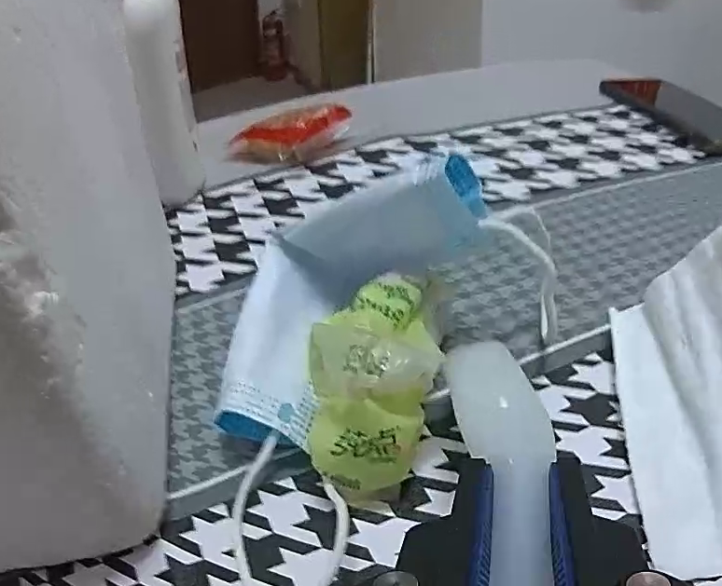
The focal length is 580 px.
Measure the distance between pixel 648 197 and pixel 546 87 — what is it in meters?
0.232

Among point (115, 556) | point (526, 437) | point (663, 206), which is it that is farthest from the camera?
point (663, 206)

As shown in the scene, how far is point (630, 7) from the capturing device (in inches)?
52.68

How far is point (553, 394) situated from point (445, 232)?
0.227 ft

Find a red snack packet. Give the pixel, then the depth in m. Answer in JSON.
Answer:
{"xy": [296, 131], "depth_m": 0.384}

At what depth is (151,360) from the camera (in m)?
0.204

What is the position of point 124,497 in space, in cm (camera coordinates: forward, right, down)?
(15.0, -7.2, 5.6)

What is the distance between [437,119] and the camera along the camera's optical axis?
43.1 cm

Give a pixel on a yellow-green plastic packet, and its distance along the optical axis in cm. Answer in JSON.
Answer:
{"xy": [370, 388], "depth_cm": 15.9}

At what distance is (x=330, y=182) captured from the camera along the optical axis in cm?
35.8

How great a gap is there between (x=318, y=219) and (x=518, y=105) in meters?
0.300

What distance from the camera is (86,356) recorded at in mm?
140

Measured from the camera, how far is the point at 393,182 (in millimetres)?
194

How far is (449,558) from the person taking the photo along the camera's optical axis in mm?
86

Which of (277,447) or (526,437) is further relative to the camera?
(277,447)

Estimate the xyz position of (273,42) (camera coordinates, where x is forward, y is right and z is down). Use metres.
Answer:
(3.434, -0.636, -1.584)

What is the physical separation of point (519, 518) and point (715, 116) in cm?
42.5

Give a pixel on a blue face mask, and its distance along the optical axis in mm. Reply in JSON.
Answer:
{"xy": [366, 257], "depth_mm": 221}

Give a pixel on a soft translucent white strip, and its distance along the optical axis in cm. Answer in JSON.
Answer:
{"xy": [506, 425], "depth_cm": 12.4}

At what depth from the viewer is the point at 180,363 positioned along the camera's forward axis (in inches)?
9.29

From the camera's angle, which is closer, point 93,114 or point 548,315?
point 93,114

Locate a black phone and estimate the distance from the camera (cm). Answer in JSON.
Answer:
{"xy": [687, 113], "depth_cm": 39.5}
